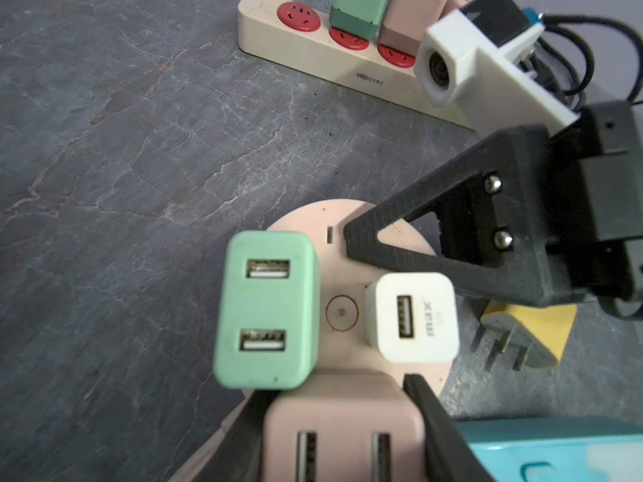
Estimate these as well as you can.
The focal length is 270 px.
Determine whether pixel x=227, y=381 is positioned at a distance of less than 20 centimeters from the camera. (Y/N)
Y

Say the depth of pixel x=26, y=407.
11.9 centimeters

Give the depth of pixel x=183, y=21 relative to the camera.
24.2 centimeters

